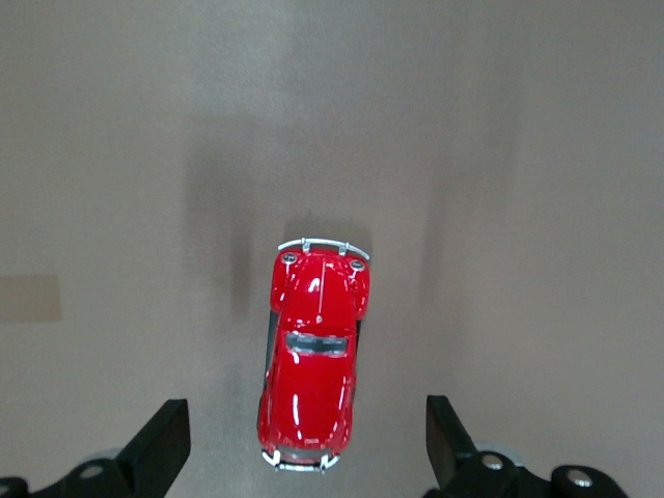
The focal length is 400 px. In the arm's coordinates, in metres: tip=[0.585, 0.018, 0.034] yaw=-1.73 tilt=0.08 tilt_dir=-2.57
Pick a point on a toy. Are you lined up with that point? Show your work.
Toy: at (311, 358)
Where the gripper would land: (310, 393)
Offset right in the image ≈ 0.002 m
Offset up in the image ≈ 0.015 m
Image right, in the arm's axes = (cos(yaw), sin(yaw)) = (cos(-1.73), sin(-1.73)) = (-0.159, -0.987)
Image up, in the arm's axes = (-sin(yaw), cos(yaw)) = (0.987, -0.159)
Move = offset right × image right + offset up × image up = 0.002 × (-0.159, -0.987) + 0.015 × (0.987, -0.159) = (0.014, -0.004) m
Goal = tip + move = (0.585, 0.018) + (0.014, -0.004) = (0.599, 0.014) m
Distance to move = √(0.014² + (-0.004)²) = 0.015 m
Lined up (within 0.02 m)? 0.015 < 0.02, so yes
